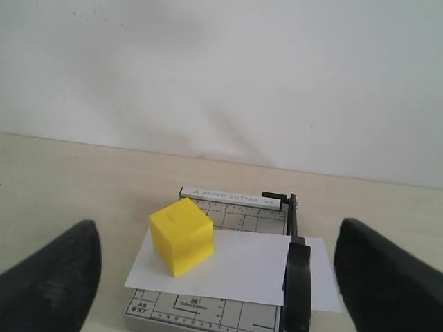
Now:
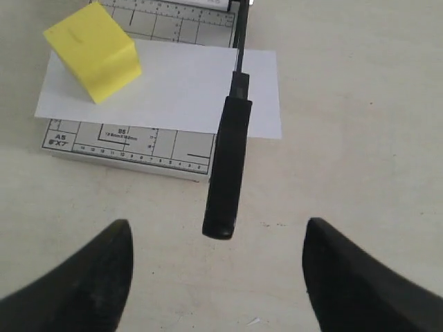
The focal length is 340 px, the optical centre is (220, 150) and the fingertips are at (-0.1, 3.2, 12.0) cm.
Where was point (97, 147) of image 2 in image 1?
[172, 315]
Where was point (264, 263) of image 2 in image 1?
out of view
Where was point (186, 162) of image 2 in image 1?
[252, 331]
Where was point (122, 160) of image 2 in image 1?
[193, 328]
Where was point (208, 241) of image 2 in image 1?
out of view
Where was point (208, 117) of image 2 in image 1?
[268, 289]
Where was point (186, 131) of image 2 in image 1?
[251, 302]
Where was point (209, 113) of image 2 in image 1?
[269, 285]
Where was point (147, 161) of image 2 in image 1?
[215, 330]
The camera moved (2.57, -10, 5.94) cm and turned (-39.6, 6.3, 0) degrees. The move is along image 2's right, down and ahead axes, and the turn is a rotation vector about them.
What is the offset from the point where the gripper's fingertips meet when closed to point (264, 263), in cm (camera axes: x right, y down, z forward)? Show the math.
In image 1: out of view, so can't triangulate
Depth ≈ 36.4 cm
Right of the camera = (x - centre x) * depth / focal length = (264 - 220) * 36.4 / 340 = 4.7 cm
Down from the camera = (y - centre y) * depth / focal length = (263 - 150) * 36.4 / 340 = 12.1 cm
Offset = (right, down, depth) - fingertips = (4.7, 12.1, 36.4) - (-0.1, 3.2, 12.0) = (4.8, 8.9, 24.4) cm
Between the fingers? no
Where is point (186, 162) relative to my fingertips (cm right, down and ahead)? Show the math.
In image 1: (252, 331)
Lens distortion: small
Without the rotation = (252, 331) rotated by (39.6, -6.3, 0) degrees = (212, 80)
Disparity in y = 80 - 162 = -82 px
Pixels from centre = 80 - 150 = -70 px
Depth = (focal length * move down - pixels from centre * move ahead) / disparity = (340 * (-10) - (-70) * 5.94) / (-82) = (-3400 - (-415.8)) / (-82) = -2984.2 / (-82) = 36.4 cm
Right of the camera = (x - centre x) * depth / focal length = (186 - 220) * 36.4 / 340 = -3.6 cm
Down from the camera = (y - centre y) * depth / focal length = (162 - 150) * 36.4 / 340 = 1.3 cm
Offset = (right, down, depth) - fingertips = (-3.6, 1.3, 36.4) - (-0.1, 3.2, 12.0) = (-3.5, -1.9, 24.4) cm
Between the fingers? no
